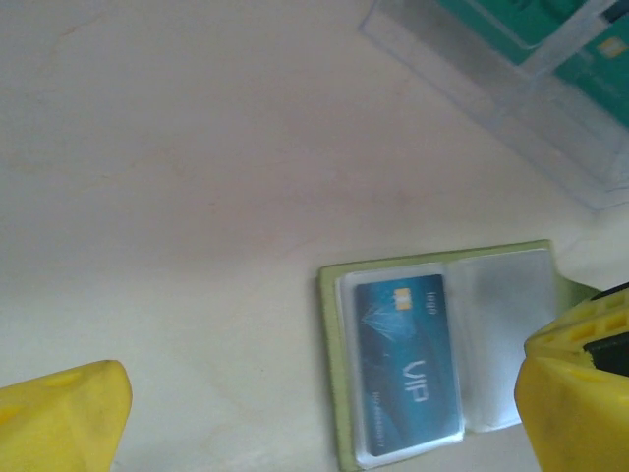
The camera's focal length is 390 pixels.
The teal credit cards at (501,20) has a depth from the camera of 21.4 cm.
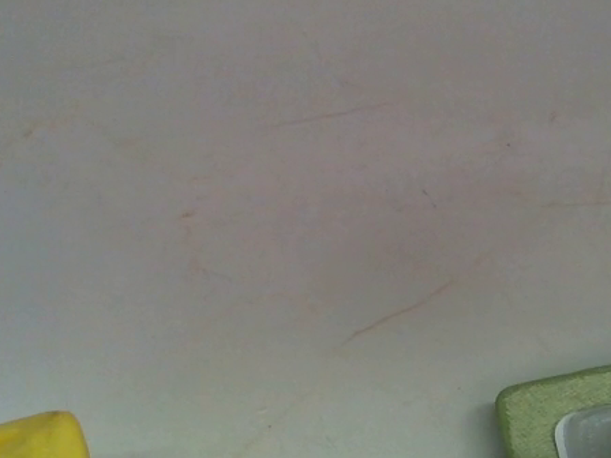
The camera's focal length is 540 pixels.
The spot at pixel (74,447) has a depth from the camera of 9.5 cm.
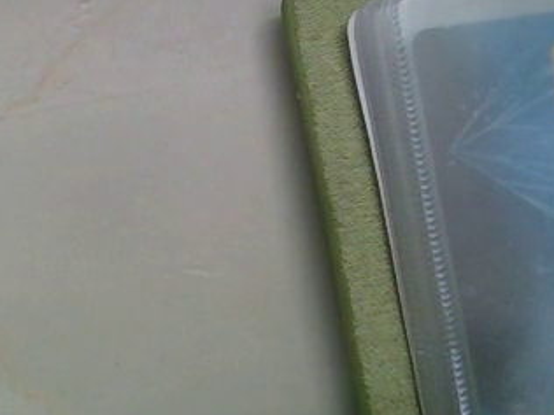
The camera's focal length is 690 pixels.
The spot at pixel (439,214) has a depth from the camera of 10.3 cm.
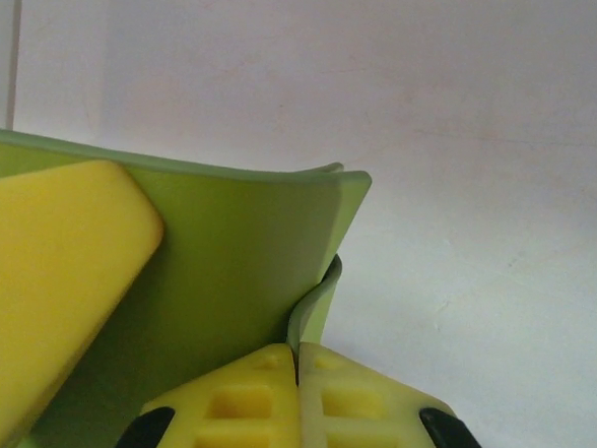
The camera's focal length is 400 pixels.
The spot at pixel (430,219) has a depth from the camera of 16.4 cm.
